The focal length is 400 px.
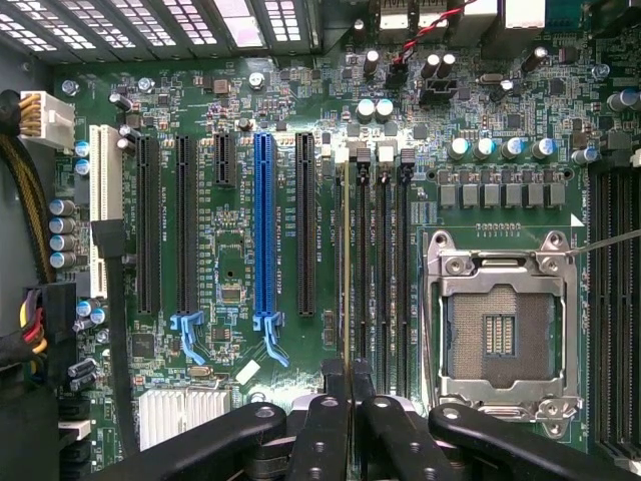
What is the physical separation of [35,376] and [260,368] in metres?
0.104

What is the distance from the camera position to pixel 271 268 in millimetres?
197

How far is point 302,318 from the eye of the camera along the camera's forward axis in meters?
0.201

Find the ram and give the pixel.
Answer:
[348, 260]

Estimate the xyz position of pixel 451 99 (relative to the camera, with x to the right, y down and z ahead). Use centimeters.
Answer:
(6.6, -7.3, 19.7)

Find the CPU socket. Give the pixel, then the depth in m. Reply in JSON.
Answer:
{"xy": [497, 331], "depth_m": 0.194}

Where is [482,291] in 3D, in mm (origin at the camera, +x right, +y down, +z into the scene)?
(79, 22, 191)

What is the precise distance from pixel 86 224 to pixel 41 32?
9.1cm

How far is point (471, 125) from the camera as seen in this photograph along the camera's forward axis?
19.6 cm

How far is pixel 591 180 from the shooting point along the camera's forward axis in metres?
0.191

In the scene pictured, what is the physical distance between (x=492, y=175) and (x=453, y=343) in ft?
0.280

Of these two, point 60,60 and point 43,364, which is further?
point 60,60

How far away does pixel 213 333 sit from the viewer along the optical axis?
204mm

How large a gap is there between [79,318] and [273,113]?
0.479 feet

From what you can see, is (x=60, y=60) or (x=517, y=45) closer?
(x=517, y=45)

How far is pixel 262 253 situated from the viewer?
0.645 feet

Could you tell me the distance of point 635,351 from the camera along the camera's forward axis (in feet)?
0.625

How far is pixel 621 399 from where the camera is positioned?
0.190m
